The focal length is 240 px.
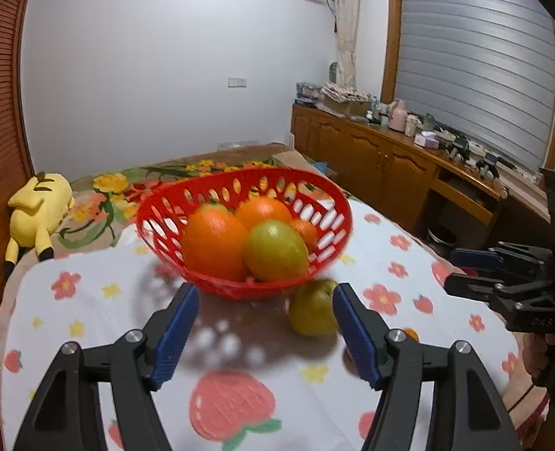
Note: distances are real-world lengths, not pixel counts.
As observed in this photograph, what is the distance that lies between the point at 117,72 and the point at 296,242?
2.027 m

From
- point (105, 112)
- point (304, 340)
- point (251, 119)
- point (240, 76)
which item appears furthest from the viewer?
point (251, 119)

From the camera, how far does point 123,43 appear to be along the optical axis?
46.08 inches

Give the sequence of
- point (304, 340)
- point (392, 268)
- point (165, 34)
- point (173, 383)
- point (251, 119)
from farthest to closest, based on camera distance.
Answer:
point (251, 119)
point (165, 34)
point (392, 268)
point (304, 340)
point (173, 383)

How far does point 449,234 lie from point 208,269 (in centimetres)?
177.6

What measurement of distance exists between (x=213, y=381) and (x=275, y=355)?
6.8 centimetres

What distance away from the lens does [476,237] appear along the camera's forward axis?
1256mm

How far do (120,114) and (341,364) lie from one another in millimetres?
2114

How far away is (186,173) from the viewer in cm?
119.4

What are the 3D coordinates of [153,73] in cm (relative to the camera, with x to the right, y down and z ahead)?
(-96.2, -120.1, 145.6)

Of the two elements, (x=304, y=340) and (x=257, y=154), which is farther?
(x=257, y=154)

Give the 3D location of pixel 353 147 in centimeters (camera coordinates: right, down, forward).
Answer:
(57.3, -58.3, 169.2)

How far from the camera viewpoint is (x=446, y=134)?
4.409ft

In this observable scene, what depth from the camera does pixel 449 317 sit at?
0.877ft

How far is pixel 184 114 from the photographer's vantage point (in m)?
1.798

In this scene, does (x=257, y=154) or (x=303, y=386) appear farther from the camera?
(x=257, y=154)

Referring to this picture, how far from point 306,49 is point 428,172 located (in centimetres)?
167.9

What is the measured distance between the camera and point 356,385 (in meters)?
0.197

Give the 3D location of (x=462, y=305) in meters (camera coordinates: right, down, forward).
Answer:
(0.291, 0.126, 0.284)

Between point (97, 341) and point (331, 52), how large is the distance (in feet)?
9.080

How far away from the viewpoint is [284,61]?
1912 mm

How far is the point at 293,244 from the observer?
216mm

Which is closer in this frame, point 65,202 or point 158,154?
point 65,202
